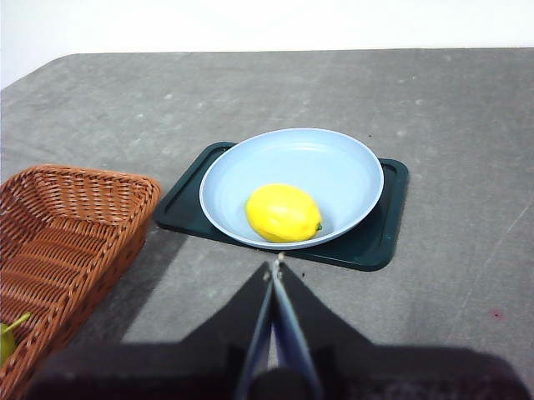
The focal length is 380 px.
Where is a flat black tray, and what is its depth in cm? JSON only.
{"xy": [380, 229], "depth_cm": 37.0}
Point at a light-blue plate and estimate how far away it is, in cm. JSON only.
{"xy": [325, 162], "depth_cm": 44.5}
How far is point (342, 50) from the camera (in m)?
0.716
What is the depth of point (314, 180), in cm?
43.3
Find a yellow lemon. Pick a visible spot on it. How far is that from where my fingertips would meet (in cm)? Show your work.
Where the fingertips would meet: pixel (276, 289), depth ≈ 12.3 cm
Yellow lemon: pixel (284, 212), depth ≈ 33.7 cm
Forward = object depth - fingertip depth = 33.7 - 12.3 = 21.4 cm
Right of the fingertips ≈ 0.8 cm
Down from the fingertips ≈ -1.7 cm
Straight-line distance = √(forward² + right² + down²) = √(21.4² + 0.8² + (-1.7)²) = 21.5 cm
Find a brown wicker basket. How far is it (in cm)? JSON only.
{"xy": [58, 225], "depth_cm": 43.0}
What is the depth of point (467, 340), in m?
0.285
